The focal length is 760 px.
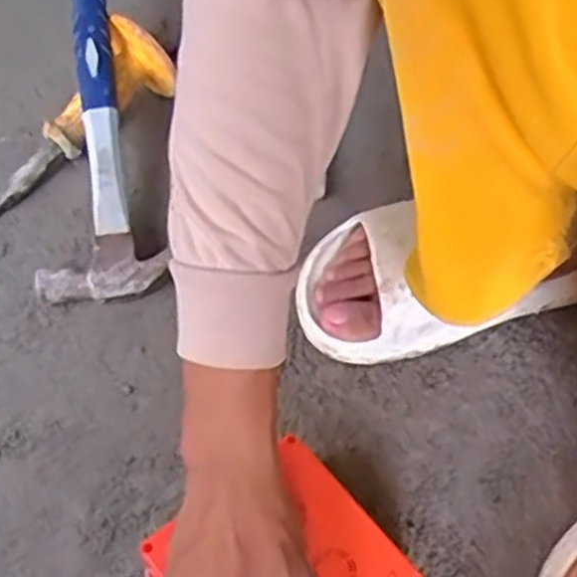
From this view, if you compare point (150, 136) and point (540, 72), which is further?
point (150, 136)

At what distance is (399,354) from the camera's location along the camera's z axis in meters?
0.56

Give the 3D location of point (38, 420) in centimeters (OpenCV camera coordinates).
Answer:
(-18.0, 9.5, 53.0)

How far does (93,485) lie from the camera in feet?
1.67

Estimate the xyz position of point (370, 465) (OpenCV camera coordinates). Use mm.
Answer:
(56, 121, 524)

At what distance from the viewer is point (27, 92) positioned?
0.69 metres

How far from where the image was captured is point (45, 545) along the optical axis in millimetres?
489

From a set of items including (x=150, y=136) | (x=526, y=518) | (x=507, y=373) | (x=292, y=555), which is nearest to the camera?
(x=292, y=555)

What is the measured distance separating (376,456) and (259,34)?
306 mm

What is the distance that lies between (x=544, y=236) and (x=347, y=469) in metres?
0.20

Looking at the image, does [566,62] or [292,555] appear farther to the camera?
[292,555]

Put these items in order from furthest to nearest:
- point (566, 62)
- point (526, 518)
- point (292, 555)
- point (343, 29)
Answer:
point (526, 518) → point (292, 555) → point (343, 29) → point (566, 62)

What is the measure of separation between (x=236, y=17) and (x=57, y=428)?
325 millimetres

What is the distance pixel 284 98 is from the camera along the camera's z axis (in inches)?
13.79

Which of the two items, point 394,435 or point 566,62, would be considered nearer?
point 566,62

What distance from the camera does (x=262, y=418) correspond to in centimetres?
38.6

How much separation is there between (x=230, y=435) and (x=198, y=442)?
21 mm

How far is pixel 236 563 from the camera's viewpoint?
0.37 meters

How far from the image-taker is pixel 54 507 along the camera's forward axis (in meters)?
0.50

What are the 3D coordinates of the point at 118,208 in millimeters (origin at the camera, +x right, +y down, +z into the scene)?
(-131, -62, 576)

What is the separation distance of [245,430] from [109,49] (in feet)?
1.24

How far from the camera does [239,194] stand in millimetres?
356

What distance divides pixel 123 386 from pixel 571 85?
38.1cm
